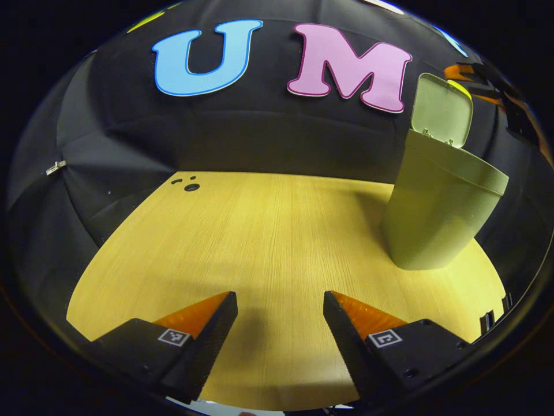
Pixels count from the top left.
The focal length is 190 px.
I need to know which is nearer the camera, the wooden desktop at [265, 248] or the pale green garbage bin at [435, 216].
pale green garbage bin
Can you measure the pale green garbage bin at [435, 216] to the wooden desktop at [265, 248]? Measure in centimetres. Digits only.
33
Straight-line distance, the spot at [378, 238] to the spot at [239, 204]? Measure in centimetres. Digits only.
38
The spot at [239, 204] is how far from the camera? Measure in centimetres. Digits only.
50
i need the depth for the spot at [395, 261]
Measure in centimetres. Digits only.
32
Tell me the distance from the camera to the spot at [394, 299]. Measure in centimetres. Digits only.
25
